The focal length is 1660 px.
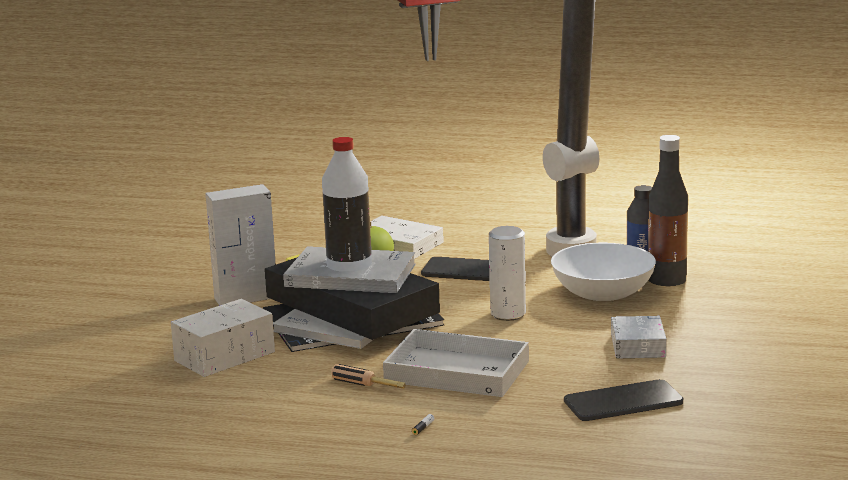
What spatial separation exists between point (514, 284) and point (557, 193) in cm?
28.6

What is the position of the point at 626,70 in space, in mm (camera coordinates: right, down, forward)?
(465, -389, 3808)

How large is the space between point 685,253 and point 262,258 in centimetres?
65.3

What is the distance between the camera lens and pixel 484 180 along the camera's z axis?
121.74 inches

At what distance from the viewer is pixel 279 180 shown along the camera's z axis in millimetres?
3135

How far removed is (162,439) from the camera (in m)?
2.142

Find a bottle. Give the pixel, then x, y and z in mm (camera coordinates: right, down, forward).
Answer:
(346, 210), at (-112, -43, 2397)

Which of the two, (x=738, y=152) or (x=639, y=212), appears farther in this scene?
(x=738, y=152)

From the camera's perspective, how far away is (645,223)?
2.615 metres

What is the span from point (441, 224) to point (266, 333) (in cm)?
58.7

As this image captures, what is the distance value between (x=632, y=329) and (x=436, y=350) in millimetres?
279

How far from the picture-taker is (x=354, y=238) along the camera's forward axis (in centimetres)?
241.4

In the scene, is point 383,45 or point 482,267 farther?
point 383,45

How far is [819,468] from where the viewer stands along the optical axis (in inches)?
79.07

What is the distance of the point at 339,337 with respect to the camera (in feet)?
7.809

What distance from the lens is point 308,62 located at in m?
3.983

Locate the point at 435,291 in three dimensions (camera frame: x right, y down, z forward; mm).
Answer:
(17, 75, 2429)

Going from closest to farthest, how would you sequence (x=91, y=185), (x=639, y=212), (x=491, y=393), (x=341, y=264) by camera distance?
(x=491, y=393) < (x=341, y=264) < (x=639, y=212) < (x=91, y=185)
